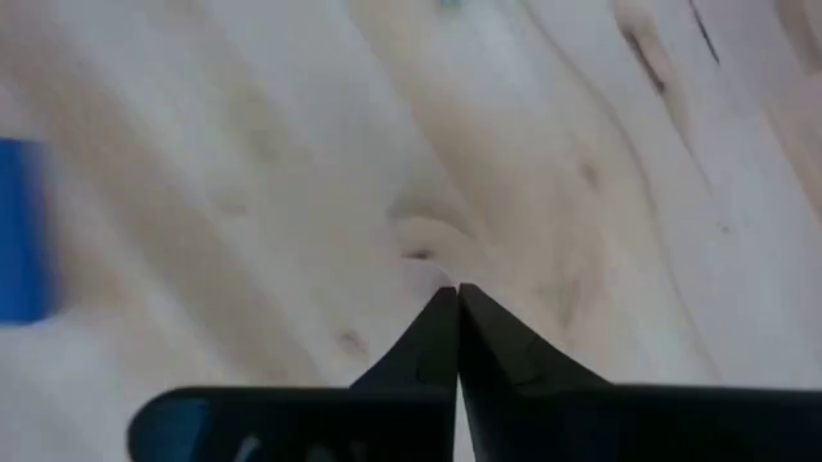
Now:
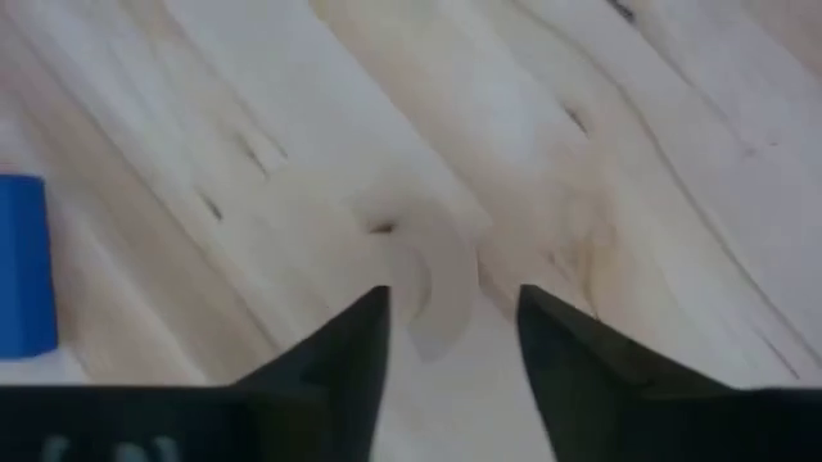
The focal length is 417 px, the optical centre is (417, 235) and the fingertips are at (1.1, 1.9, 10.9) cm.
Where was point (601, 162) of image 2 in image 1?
[601, 218]
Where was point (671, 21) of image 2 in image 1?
[695, 103]
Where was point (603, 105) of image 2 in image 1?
[615, 168]
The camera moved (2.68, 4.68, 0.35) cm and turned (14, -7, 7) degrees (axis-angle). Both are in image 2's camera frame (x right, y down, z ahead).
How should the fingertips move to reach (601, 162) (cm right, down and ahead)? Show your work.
Match in image 1: (601, 218)
Lens distortion: small
Without the rotation = (601, 218) rotated by (-14, 7, -7) degrees = (672, 295)
Parallax in y = 295 - 162 = 133 px
Pixels from centre = 295 - 235 = 60 px
Depth = (focal length * move down - pixels from centre * move ahead) / parallax = (417 * 4.68 - 60 * 0.35) / 133 = (1951.56 - 21) / 133 = 1930.56 / 133 = 14.5 cm
Right of the camera = (x - centre x) * depth / focal length = (601 - 417) * 14.5 / 417 = 6.4 cm
Down from the camera = (y - centre y) * depth / focal length = (162 - 235) * 14.5 / 417 = -2.5 cm
From the fingertips = (right, down, depth) - fingertips = (6.4, -2.5, 14.5) - (1.1, 1.9, 10.9) = (5.3, -4.4, 3.6) cm
Between the fingers? no
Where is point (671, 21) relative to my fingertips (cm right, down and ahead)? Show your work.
Match in image 1: (695, 103)
Lens distortion: small
Without the rotation = (695, 103) rotated by (-14, 7, -7) degrees = (743, 166)
Parallax in y = 166 - 21 = 145 px
Pixels from centre = 166 - 235 = -69 px
Depth = (focal length * move down - pixels from centre * move ahead) / parallax = (417 * 4.68 - (-69) * 0.35) / 145 = (1951.56 - (-24.15)) / 145 = 1975.71 / 145 = 13.6 cm
Right of the camera ≈ 8.4 cm
Down from the camera ≈ -7.1 cm
From the fingertips = (right, down, depth) - fingertips = (8.4, -7.1, 13.6) - (1.1, 1.9, 10.9) = (7.3, -9.0, 2.7) cm
Between the fingers? no
